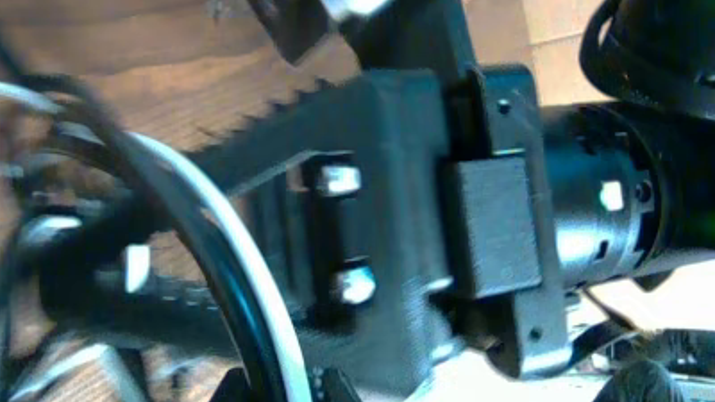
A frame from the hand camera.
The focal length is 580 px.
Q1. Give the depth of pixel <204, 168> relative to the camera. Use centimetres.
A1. Maybe 11.0 centimetres.

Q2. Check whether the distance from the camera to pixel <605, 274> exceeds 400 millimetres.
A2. No

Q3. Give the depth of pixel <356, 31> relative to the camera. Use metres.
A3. The camera is 0.165 metres from pixel <356, 31>.

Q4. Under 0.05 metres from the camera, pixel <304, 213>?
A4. No

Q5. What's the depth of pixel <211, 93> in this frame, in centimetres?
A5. It's roughly 33.8 centimetres from the lens.

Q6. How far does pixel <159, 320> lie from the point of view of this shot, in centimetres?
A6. About 11.0 centimetres.

